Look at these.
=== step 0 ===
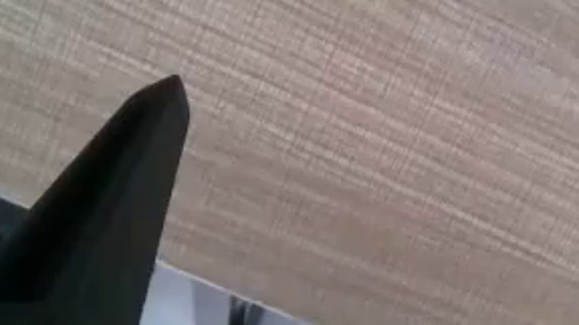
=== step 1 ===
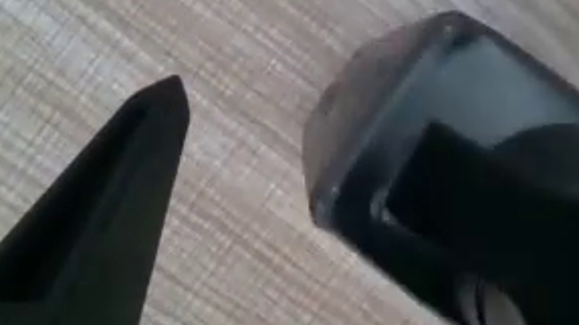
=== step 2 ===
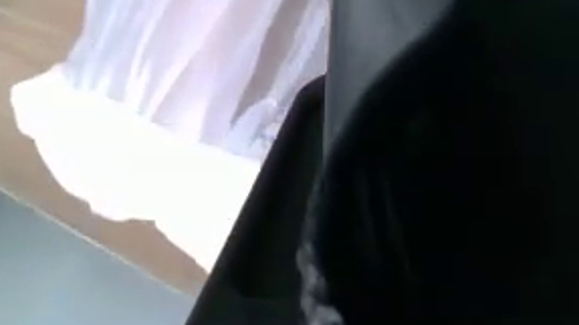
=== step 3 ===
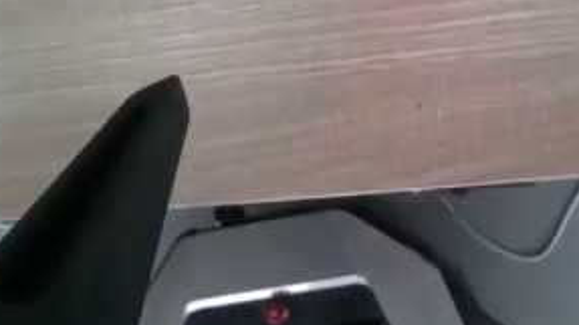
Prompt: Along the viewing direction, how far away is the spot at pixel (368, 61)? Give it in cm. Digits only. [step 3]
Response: 31.9

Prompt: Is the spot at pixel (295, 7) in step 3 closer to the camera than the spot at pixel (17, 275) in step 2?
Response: Yes.

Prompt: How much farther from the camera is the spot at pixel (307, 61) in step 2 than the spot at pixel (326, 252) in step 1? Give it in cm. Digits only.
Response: 21.4

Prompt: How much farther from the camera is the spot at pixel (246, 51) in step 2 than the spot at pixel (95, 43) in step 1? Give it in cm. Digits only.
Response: 23.5

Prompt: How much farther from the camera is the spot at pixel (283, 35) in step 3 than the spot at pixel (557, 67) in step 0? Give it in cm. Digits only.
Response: 9.9

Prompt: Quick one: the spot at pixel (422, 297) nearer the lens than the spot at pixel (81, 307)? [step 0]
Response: No.

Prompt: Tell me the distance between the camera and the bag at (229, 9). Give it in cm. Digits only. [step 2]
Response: 40.1

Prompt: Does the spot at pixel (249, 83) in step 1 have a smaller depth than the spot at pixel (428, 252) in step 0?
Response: Yes.

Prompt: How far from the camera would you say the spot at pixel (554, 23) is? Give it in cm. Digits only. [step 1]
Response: 17.1

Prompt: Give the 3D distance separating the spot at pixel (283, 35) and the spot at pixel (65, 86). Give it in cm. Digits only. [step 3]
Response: 11.9

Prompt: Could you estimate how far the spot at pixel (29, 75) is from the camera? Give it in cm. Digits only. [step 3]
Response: 36.8

